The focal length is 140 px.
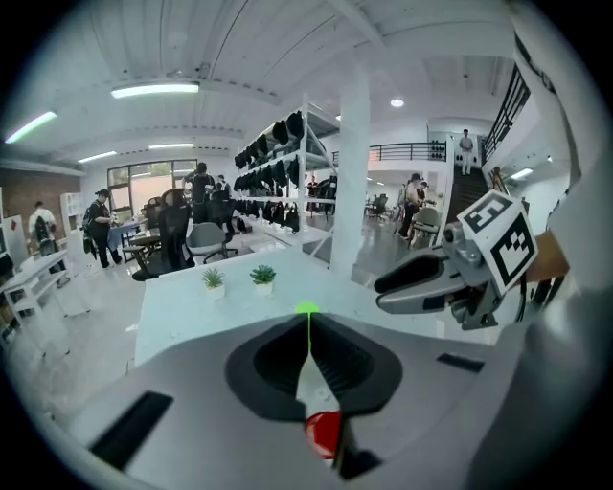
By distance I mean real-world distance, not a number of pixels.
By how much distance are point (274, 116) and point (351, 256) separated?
3274 millimetres

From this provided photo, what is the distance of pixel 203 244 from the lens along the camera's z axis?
1.439 m

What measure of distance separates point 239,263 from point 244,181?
6.187 feet

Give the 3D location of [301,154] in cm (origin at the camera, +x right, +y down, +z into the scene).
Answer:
(-4.8, -75.3, 110.5)

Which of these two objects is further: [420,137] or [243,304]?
[420,137]

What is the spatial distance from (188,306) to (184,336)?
10.9cm

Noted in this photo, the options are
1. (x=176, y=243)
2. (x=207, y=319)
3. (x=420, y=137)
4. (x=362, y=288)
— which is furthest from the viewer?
(x=420, y=137)

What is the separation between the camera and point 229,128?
288.2 cm

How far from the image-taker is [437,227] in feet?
6.505

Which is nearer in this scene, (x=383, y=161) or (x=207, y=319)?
(x=207, y=319)

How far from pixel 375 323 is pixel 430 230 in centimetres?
268.8

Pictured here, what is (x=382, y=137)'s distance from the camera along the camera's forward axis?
16.616ft

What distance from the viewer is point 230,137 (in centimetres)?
307.0

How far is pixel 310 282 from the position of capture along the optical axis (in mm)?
488

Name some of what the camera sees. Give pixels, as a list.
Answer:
- red cup (324, 432)

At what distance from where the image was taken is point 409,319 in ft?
1.035

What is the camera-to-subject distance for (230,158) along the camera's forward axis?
4284 millimetres

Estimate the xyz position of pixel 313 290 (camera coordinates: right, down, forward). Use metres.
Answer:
(0.022, 0.150, 0.445)
